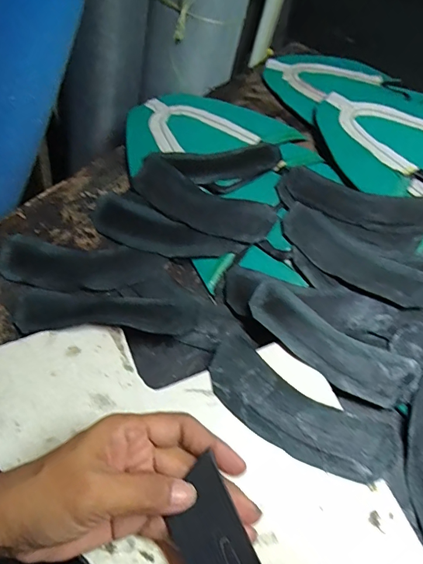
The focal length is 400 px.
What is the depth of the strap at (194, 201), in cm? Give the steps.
Edges: (135, 175), (267, 234)
Physical size: about 14.7 cm
Size in the image = sqrt((267 - 135)^2 + (234 - 175)^2) = 145 px
Depth = focal length * physical size / size in the image = 400 * 14.7 / 145 = 40.6 cm
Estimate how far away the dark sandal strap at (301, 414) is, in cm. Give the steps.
Edges: (211, 362), (388, 469)
Physical size: about 15.5 cm
Size in the image = sqrt((388 - 211)^2 + (469 - 362)^2) = 207 px
Depth = focal length * physical size / size in the image = 400 * 15.5 / 207 = 30.0 cm
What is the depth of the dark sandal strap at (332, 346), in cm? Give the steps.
Edges: (249, 300), (410, 394)
Physical size: about 15.3 cm
Size in the image = sqrt((410 - 249)^2 + (394 - 300)^2) = 186 px
Depth = focal length * physical size / size in the image = 400 * 15.3 / 186 = 32.9 cm
